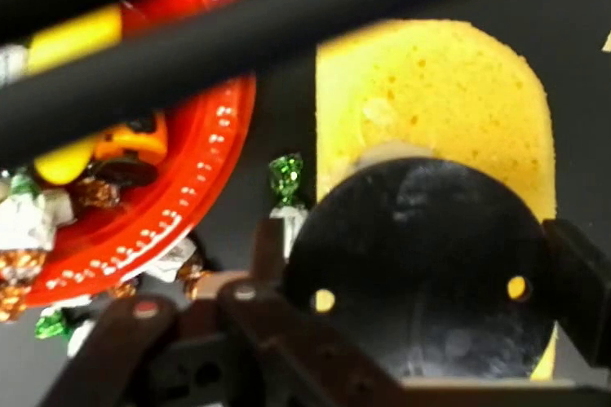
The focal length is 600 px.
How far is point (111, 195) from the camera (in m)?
0.236
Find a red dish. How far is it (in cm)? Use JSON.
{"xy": [214, 147], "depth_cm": 21.7}
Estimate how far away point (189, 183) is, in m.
0.217
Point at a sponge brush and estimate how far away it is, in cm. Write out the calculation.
Location: (442, 98)
Endpoints: (316, 119), (551, 119)
Size in pixels = 551 − 316 = 235 px
True size ≈ 6.6 cm
Depth = focal length × true size / size in pixels = 600 × 6.6 / 235 = 16.9 cm
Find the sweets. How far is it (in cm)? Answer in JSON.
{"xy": [286, 178], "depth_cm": 26.2}
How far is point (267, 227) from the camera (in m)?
0.151
